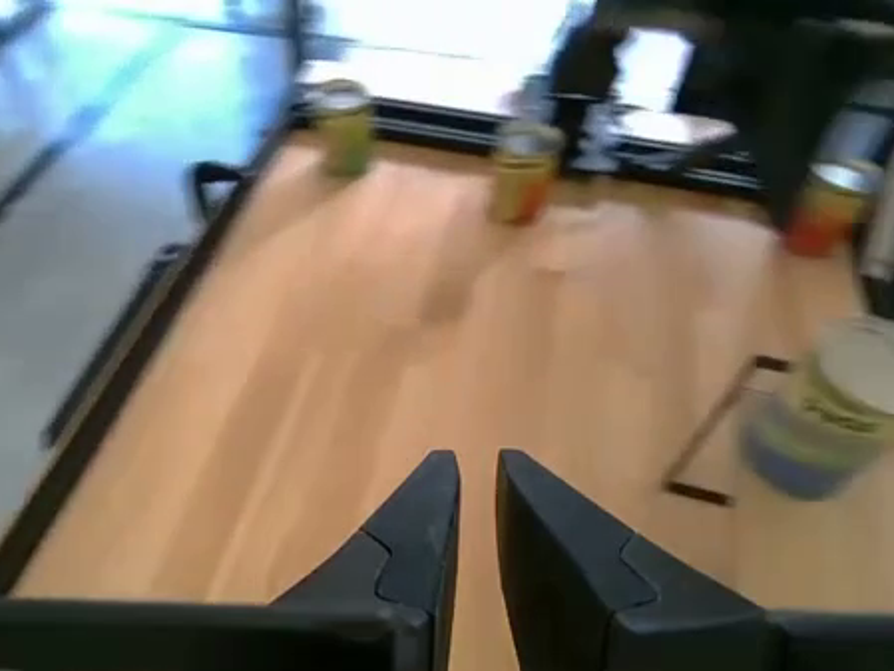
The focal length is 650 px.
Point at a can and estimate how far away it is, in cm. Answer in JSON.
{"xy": [859, 395], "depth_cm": 33.0}
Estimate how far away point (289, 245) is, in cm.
73.6
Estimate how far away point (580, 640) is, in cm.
6.5
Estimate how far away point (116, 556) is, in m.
0.510
